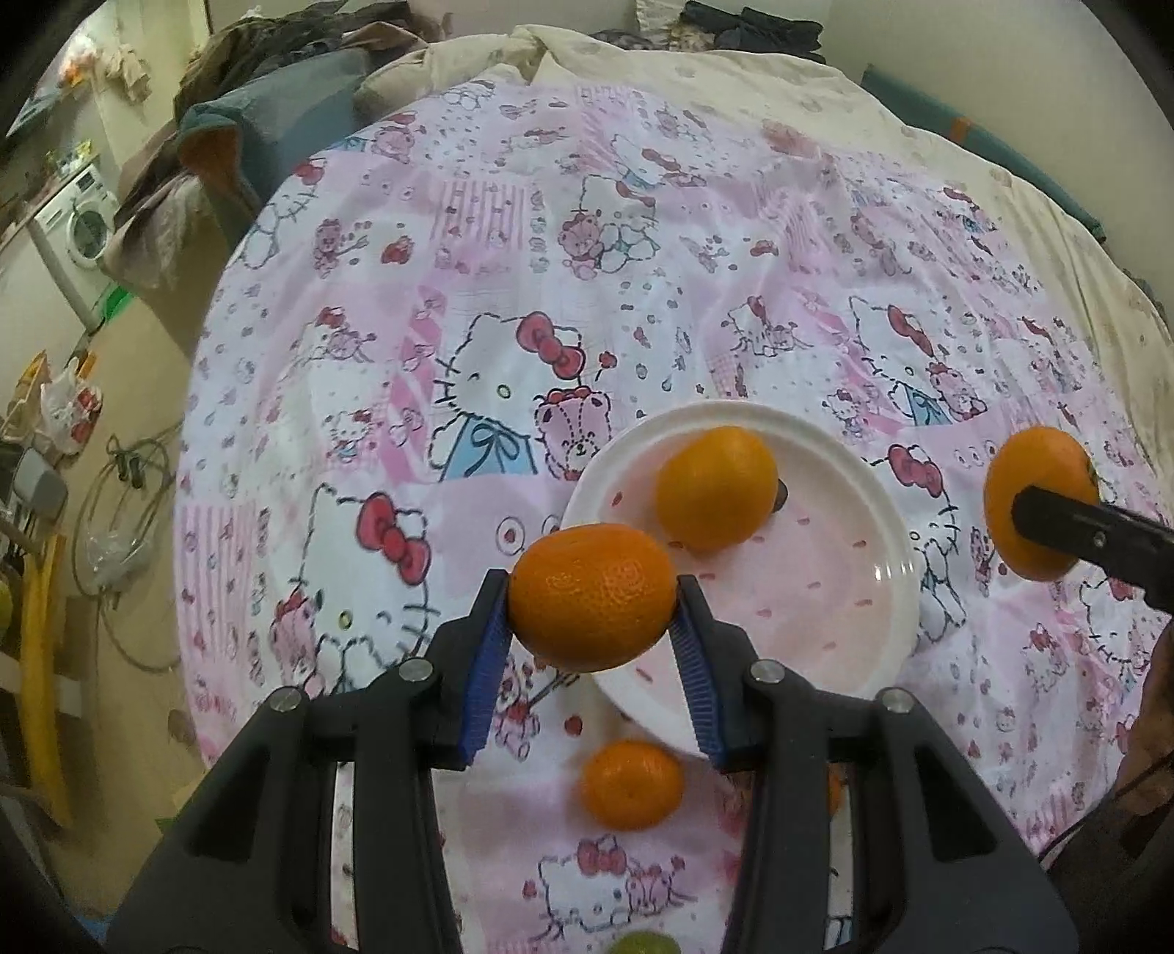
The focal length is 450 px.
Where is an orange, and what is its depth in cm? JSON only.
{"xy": [593, 594], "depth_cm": 9.7}
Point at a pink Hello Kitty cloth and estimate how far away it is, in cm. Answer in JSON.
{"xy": [507, 273], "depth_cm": 32.6}
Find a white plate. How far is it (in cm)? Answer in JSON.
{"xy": [825, 584], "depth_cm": 22.5}
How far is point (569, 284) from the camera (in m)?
0.32
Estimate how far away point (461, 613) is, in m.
0.20
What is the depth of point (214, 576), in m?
0.21
